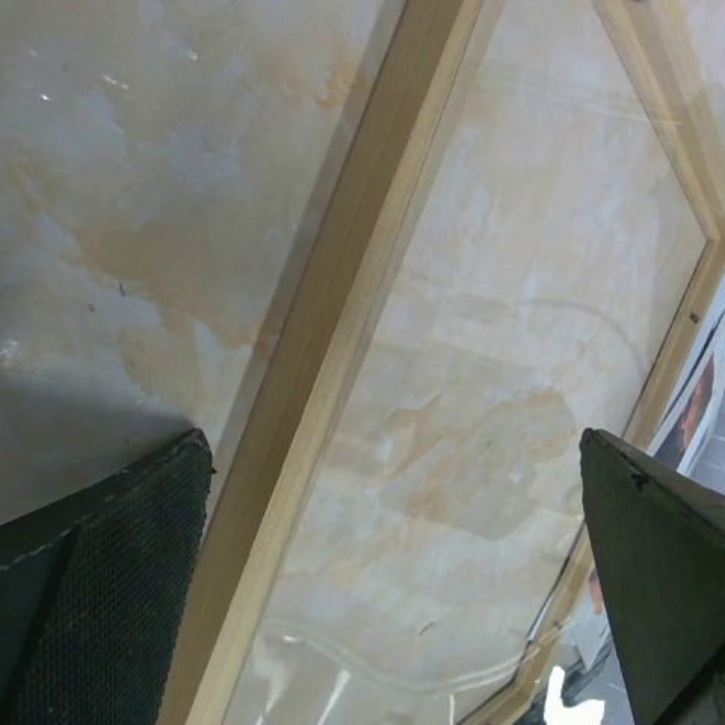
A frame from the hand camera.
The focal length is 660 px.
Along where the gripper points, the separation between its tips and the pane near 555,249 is 0.127 m.
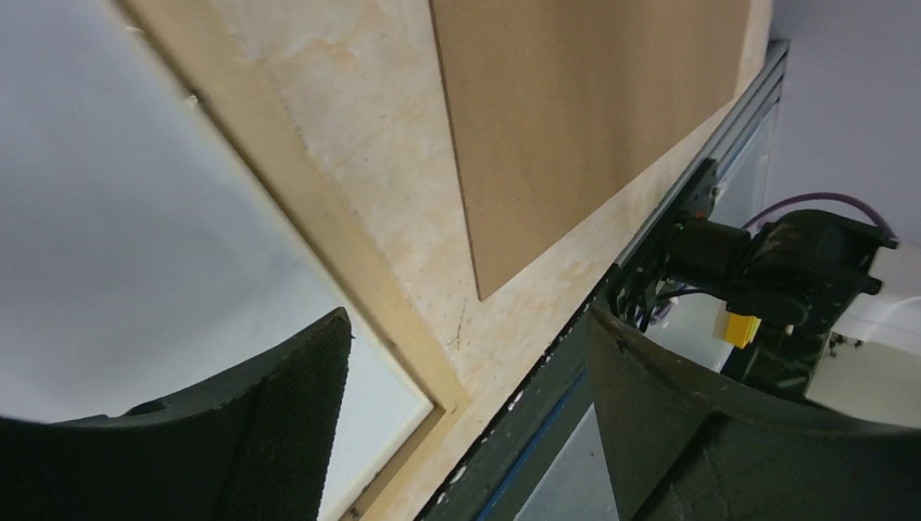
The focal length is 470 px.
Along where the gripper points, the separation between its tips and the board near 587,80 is 0.174 m.
